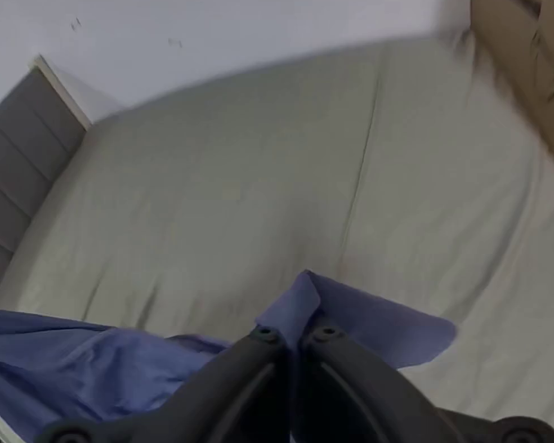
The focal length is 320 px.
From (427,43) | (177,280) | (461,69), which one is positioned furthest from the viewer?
(427,43)

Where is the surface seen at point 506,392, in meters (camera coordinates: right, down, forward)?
(0.275, 0.222, 0.292)

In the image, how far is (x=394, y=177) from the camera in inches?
20.83

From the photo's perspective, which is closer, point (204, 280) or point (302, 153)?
point (204, 280)

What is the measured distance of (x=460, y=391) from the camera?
0.32 meters

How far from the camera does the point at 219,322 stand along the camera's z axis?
48.7 cm

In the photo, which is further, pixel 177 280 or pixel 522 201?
pixel 177 280

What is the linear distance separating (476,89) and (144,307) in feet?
2.70

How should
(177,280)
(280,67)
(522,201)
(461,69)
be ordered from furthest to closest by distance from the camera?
(280,67) → (461,69) → (177,280) → (522,201)

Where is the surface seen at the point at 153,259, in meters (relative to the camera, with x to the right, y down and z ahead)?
(-0.246, 0.080, 0.610)

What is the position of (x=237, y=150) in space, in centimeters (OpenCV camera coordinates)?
(-9.2, -16.1, 71.5)

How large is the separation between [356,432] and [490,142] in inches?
23.73

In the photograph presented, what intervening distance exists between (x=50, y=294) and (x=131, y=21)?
860 mm

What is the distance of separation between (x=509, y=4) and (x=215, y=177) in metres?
0.76

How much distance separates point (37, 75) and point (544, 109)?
1.59 m

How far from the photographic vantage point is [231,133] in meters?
0.77

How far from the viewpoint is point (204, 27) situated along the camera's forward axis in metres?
0.86

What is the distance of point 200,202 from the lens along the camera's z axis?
0.66m

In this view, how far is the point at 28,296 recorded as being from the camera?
27.17 inches

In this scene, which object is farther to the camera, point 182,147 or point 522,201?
point 182,147

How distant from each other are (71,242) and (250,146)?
54.3cm

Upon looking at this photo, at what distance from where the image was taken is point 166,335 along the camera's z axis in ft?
1.66

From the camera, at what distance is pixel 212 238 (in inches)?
23.18
